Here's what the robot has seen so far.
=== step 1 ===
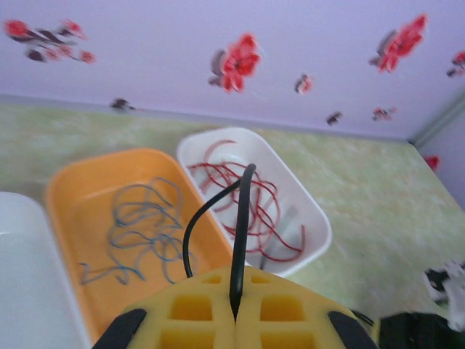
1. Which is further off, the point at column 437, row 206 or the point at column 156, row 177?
the point at column 437, row 206
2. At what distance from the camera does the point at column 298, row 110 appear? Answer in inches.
25.7 inches
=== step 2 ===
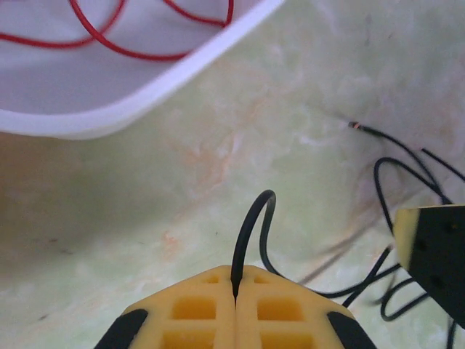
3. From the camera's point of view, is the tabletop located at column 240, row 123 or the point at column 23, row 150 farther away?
the tabletop located at column 240, row 123
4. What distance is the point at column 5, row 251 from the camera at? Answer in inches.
5.1 inches
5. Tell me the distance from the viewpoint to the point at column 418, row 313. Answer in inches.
8.1 inches
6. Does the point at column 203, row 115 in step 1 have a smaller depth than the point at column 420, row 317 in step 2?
no
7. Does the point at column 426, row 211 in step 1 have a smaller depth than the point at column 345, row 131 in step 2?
no
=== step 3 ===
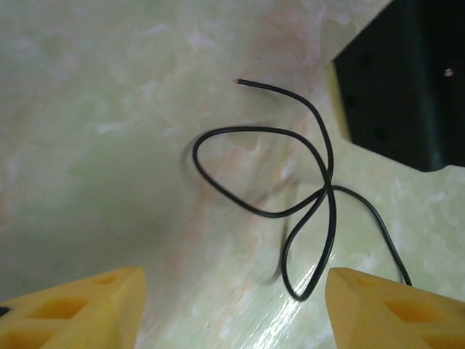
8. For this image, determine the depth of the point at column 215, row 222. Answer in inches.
6.4 inches
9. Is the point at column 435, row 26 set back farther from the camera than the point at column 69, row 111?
no
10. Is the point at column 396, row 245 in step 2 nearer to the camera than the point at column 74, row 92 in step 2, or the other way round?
the point at column 74, row 92 in step 2
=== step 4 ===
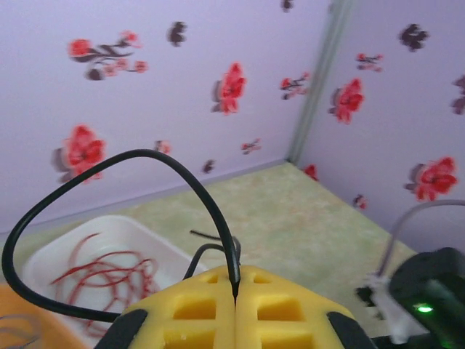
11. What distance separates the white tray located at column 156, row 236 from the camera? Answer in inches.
17.6 inches
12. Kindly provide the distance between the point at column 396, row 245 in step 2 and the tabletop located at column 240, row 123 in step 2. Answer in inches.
4.6 inches
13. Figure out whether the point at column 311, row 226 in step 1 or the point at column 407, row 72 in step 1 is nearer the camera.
the point at column 311, row 226 in step 1
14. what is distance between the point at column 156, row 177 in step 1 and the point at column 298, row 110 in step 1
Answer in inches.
14.9 inches
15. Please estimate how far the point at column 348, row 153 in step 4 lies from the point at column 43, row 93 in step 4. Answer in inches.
27.4 inches
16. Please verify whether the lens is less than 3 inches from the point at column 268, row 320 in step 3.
no
